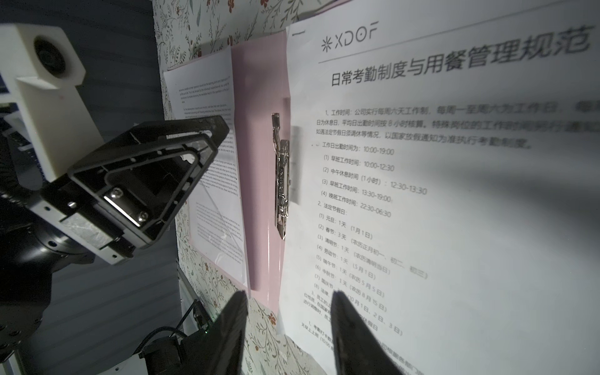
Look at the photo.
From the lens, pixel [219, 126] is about 7 in away.
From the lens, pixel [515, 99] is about 4 in away.
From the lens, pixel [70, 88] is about 6 in away.
